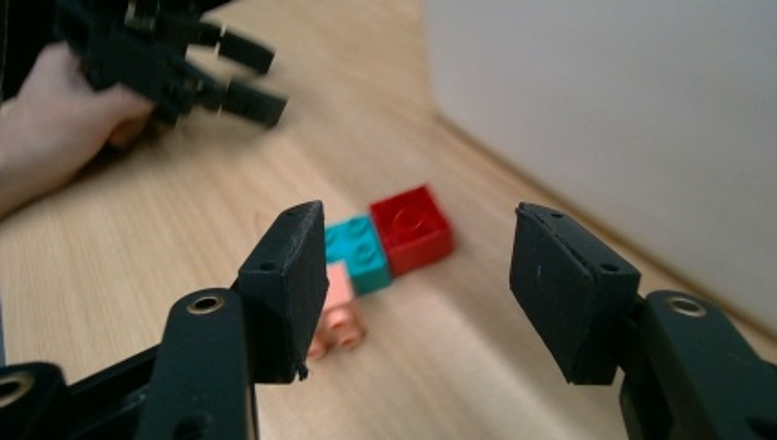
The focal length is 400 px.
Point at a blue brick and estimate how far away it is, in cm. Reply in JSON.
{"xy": [354, 246], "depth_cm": 18.0}
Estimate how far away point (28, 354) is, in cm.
19.7
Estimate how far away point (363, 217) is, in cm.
18.9
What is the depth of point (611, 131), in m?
0.148
